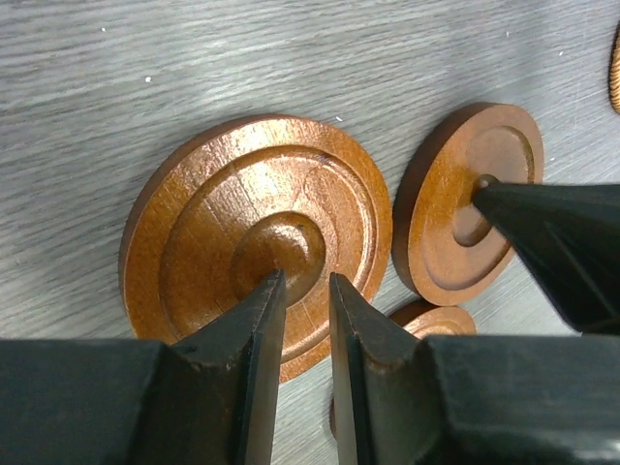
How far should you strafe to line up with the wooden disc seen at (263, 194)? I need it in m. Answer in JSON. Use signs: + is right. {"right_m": -0.014}
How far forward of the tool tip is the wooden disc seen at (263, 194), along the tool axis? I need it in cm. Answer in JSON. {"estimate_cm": 1.1}
